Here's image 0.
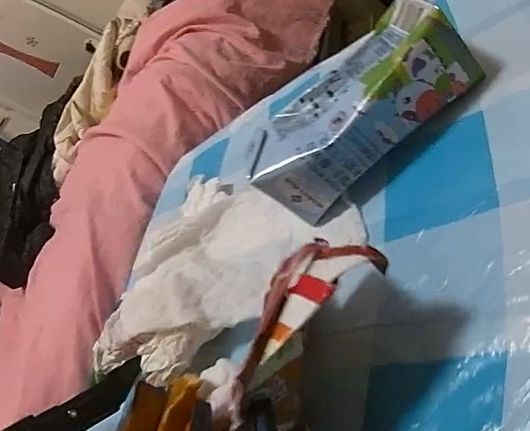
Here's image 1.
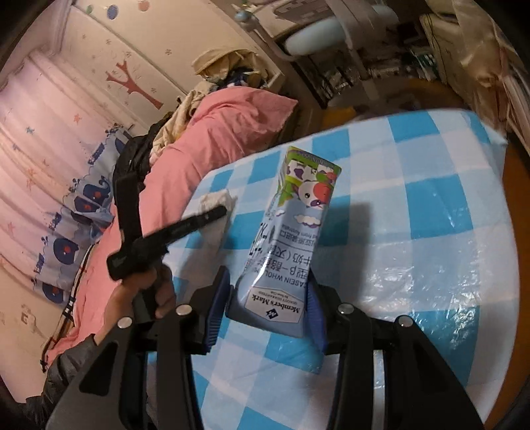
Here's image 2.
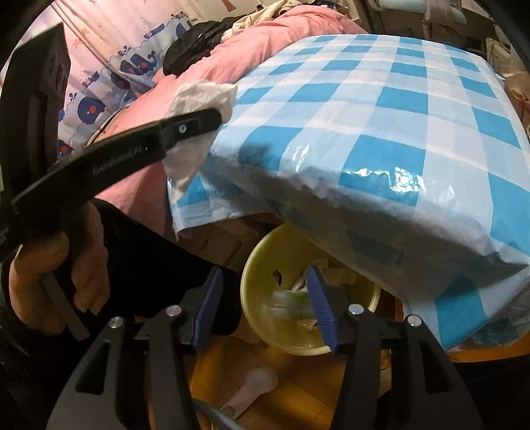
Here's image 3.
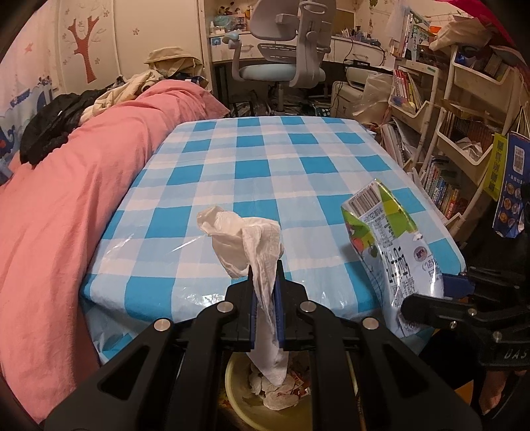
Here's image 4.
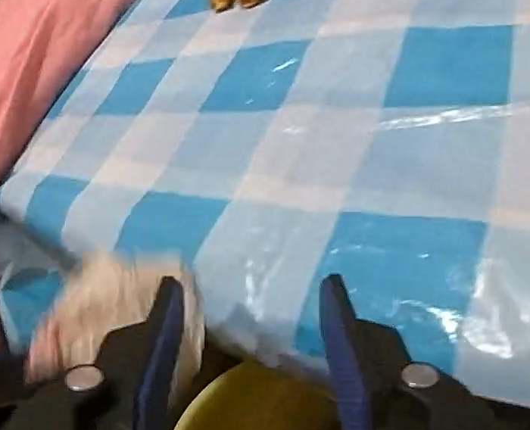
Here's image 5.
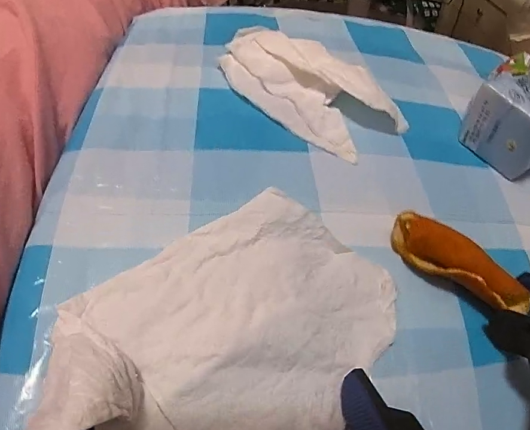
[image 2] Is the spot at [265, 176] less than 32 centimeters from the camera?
yes
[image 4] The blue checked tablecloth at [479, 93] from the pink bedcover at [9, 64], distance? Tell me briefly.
Best guess: 38.5 centimeters.
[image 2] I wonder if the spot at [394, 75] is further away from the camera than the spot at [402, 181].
yes
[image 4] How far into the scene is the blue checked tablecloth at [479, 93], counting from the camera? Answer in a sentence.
The depth is 17.4 centimeters.
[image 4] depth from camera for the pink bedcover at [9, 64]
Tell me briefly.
Looks like 36.5 centimeters.
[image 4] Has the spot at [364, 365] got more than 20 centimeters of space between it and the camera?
no
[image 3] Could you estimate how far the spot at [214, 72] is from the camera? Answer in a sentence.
It's roughly 111.6 centimeters from the lens.
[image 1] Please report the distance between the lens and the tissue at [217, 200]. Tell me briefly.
Approximately 31.9 centimeters.
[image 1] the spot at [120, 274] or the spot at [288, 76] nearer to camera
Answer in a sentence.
It looks like the spot at [120, 274] is nearer.
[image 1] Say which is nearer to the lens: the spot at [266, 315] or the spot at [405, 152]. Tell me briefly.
Looks like the spot at [266, 315].
